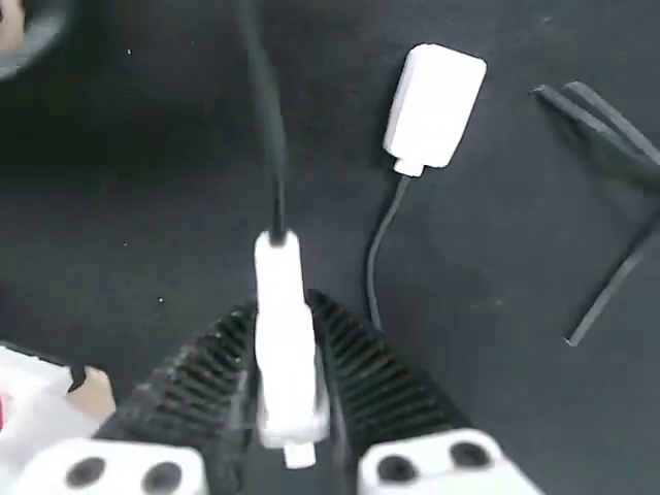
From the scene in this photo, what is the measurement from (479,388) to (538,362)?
4.0cm

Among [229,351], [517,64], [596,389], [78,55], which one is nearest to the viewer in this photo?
[229,351]

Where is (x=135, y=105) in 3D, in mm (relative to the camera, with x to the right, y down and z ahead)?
(-84, -60, 209)

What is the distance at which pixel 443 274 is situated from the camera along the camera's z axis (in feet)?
0.853

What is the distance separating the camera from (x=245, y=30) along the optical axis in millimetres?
207

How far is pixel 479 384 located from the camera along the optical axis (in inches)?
11.28

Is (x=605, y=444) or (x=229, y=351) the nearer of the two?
(x=229, y=351)

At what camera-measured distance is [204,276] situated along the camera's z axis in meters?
0.238

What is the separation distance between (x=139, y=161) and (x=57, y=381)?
0.120 meters

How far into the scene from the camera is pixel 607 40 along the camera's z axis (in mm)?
238

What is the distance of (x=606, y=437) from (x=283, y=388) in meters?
0.305

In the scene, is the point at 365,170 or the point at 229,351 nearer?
the point at 229,351

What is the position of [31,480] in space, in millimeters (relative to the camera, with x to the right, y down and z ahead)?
(-45, 36, 71)

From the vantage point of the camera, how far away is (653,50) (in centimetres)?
24.4

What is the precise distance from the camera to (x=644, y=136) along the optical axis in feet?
0.844

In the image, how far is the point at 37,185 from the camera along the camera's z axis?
212 millimetres

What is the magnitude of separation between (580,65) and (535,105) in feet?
0.097

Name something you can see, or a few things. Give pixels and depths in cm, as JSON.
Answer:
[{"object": "white plug", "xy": [285, 362], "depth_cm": 11.2}]
